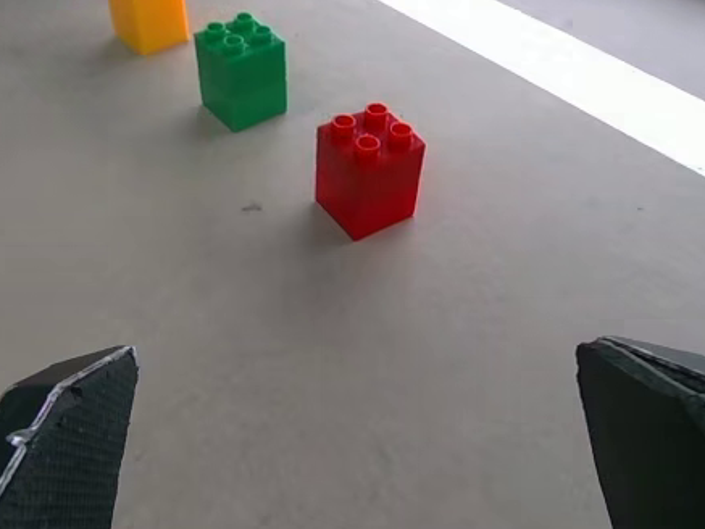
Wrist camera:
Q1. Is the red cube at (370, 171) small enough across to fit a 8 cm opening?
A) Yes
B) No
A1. A

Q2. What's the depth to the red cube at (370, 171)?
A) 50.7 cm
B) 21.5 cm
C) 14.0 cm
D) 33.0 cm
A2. B

